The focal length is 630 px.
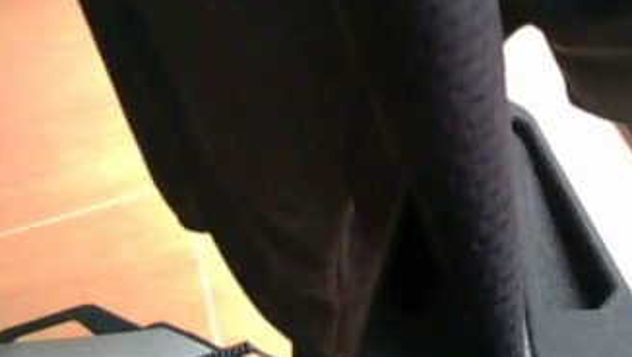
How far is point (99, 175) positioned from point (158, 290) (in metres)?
0.31

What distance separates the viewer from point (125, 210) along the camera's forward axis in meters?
1.34

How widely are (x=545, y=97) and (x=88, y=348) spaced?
0.99 metres

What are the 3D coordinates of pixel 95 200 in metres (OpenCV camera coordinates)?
(-0.438, 0.043, 1.359)

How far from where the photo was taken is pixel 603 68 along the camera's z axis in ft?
1.77

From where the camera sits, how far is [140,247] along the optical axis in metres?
1.29

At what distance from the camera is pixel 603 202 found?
118.1 cm

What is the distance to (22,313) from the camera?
1252mm

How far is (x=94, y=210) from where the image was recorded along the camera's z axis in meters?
1.35

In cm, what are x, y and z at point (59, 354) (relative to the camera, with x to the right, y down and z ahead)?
(-35.0, 24.1, 95.1)

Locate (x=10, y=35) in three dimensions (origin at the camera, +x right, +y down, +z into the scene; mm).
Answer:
(-740, -353, 1660)

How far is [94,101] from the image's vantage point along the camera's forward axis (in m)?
1.50

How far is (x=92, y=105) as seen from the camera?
4.915ft

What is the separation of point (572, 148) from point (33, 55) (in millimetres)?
1274

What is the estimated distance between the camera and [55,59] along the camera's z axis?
1.59 meters
